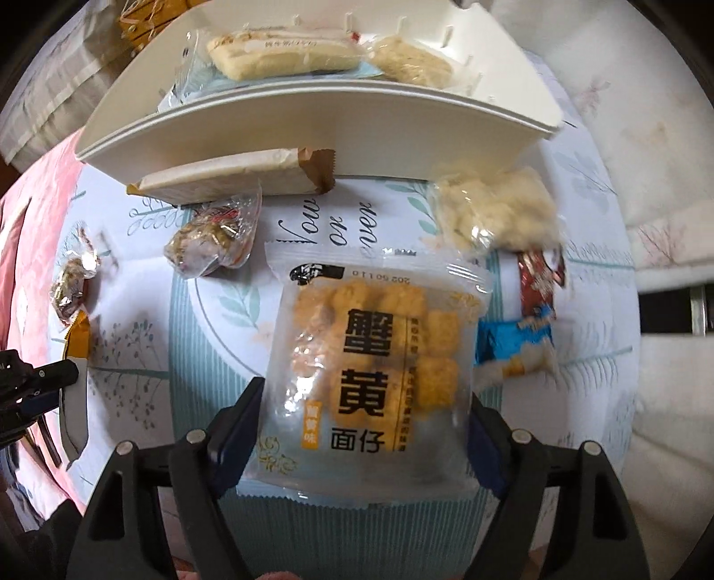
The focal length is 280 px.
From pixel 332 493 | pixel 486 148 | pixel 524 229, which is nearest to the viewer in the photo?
pixel 332 493

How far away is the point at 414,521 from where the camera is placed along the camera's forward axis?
139mm

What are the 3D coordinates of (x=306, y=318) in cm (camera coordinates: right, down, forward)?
(-2.0, 0.5, 10.4)

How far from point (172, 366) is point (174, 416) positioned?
0.112ft

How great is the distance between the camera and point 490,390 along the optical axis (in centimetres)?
14.9

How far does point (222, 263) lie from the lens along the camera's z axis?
12.5 cm

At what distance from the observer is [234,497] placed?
0.14m

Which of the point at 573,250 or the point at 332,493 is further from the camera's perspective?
the point at 573,250

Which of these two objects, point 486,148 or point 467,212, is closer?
point 486,148

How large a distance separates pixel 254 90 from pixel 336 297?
93mm

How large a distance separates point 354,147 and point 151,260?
0.16 meters

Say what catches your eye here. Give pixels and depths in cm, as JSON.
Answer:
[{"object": "big crab-yellow snack bag", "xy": [375, 370], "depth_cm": 9.7}, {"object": "brown paper bar", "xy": [236, 174], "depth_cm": 11.2}, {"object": "white tray", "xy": [312, 121], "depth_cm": 9.8}]

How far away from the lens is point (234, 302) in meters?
0.15

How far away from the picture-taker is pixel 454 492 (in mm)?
90

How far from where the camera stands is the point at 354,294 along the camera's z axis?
0.10 meters

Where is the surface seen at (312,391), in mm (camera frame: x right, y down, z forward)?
(-17, 31, 96)

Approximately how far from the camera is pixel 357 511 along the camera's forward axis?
0.14m

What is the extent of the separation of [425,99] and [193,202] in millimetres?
157
